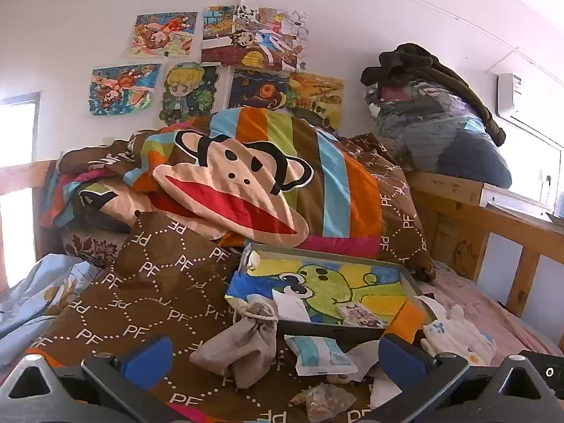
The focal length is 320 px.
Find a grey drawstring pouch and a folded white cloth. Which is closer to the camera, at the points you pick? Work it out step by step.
Grey drawstring pouch: at (244, 343), depth ≈ 37.8 cm
Folded white cloth: at (458, 340), depth ≈ 42.0 cm
Comparison: 37.8 < 42.0
Closer to the camera: grey drawstring pouch
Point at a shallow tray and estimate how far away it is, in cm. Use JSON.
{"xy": [331, 327], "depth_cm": 45.8}
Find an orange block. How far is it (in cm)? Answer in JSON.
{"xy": [411, 317], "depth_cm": 43.8}
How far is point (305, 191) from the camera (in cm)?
70.2
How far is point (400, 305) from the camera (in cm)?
58.4
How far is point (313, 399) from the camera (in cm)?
32.3
